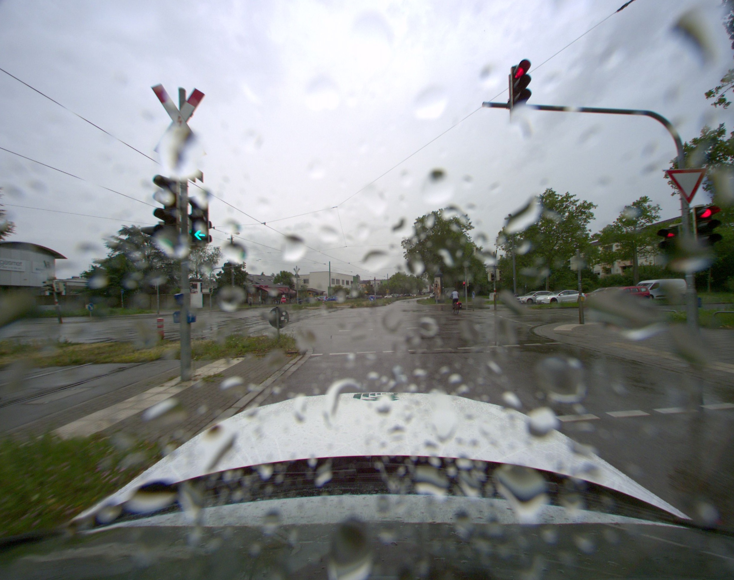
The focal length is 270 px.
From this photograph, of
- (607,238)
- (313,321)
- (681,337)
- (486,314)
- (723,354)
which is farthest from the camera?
(607,238)

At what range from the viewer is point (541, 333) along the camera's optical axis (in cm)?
998

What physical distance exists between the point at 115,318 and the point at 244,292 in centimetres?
2798

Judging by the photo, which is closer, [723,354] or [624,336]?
[723,354]

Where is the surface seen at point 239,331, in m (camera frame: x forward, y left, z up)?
(9.21, 4.44, -1.42)

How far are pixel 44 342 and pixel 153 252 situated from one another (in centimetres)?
7076

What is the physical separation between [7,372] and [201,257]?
140ft

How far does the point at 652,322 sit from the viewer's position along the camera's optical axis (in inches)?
428

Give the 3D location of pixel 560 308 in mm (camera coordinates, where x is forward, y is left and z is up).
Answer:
(20071, -13781, -1473)

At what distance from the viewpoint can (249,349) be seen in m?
7.16

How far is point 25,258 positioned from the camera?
1469 inches

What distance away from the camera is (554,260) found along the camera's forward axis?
40978 millimetres

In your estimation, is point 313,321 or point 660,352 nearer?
point 660,352

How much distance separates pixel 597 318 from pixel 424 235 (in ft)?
121

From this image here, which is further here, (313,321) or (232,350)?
(313,321)

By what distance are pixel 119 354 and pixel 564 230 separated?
42.1 meters

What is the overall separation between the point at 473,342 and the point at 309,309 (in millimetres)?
23879

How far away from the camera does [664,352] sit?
637 centimetres

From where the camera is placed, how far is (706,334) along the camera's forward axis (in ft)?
26.2

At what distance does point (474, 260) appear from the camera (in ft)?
153

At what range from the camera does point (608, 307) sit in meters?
20.1

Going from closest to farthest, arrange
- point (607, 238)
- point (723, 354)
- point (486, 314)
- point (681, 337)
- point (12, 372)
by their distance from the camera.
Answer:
point (723, 354) < point (12, 372) < point (681, 337) < point (486, 314) < point (607, 238)

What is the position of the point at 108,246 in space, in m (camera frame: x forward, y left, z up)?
(60.46, 58.15, 9.07)
